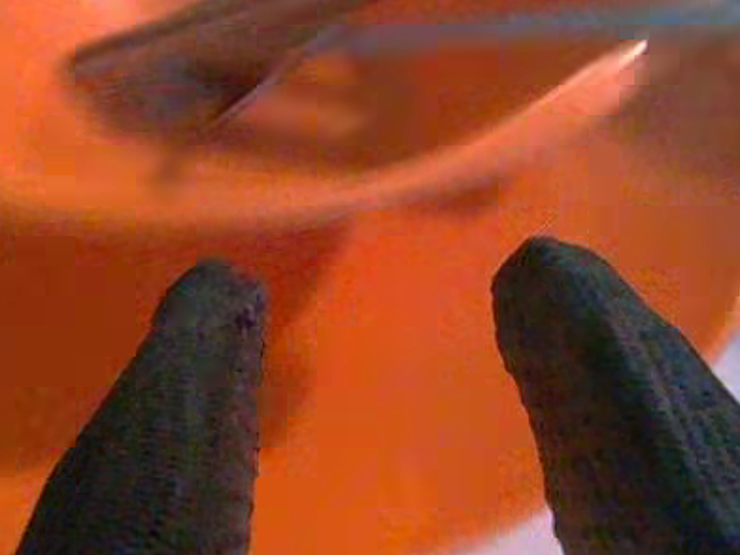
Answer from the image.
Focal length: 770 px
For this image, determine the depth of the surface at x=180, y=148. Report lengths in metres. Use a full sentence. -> From the lens, the surface at x=180, y=148 is about 0.189 m away.
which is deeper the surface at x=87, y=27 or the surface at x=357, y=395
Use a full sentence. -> Seen from the camera, of the surface at x=87, y=27 and the surface at x=357, y=395 the further one is the surface at x=87, y=27.
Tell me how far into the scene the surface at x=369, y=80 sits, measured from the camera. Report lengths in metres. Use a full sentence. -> The surface at x=369, y=80 sits 0.201 m from the camera.
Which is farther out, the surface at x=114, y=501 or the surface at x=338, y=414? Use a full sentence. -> In terms of distance to the camera, between the surface at x=114, y=501 and the surface at x=338, y=414 the larger belongs to the surface at x=338, y=414.
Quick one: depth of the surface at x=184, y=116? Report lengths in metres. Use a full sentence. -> The surface at x=184, y=116 lies at roughly 0.193 m from the camera.
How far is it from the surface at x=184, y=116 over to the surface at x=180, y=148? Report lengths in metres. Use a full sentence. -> The surface at x=180, y=148 lies at a distance from the surface at x=184, y=116 of about 0.010 m.
